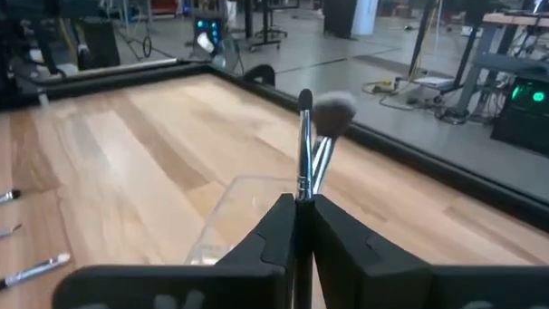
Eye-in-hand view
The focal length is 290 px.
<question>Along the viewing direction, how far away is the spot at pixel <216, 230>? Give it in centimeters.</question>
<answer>24.7 centimeters</answer>
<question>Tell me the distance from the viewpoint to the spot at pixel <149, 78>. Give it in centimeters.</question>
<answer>58.7 centimeters</answer>
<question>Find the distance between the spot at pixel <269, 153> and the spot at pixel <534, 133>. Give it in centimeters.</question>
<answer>254.1 centimeters</answer>
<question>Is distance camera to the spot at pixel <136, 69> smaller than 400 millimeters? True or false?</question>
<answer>false</answer>
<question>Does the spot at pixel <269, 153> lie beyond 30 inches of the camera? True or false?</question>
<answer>false</answer>
